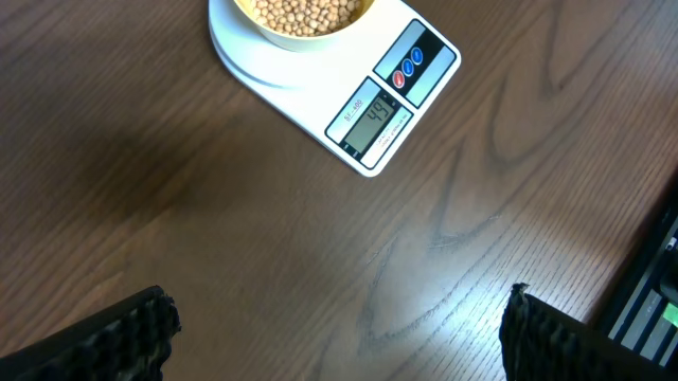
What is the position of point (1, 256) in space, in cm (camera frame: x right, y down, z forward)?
(-29.4, 5.7, 29.5)

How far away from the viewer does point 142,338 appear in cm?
8.3

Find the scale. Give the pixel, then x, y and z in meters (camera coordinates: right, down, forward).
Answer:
(370, 111), at (0.025, -0.071, 0.310)

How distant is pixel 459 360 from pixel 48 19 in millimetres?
494

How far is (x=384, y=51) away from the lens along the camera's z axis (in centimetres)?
31.3

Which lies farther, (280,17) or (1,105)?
(1,105)

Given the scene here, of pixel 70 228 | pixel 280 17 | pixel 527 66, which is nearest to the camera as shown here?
pixel 280 17

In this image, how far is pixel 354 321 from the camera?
0.310 m

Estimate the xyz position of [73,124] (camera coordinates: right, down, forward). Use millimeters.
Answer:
(-244, -61, 309)

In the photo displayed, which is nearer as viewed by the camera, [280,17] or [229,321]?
[280,17]

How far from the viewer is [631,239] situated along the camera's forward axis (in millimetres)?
338

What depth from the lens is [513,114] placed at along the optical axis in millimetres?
340

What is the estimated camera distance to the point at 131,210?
0.306 m

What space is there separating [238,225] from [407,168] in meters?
0.165

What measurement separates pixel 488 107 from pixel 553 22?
11.9 cm

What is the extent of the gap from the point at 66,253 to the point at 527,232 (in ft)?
1.382

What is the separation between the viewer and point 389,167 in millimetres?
326

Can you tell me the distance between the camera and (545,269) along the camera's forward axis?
1.076 ft
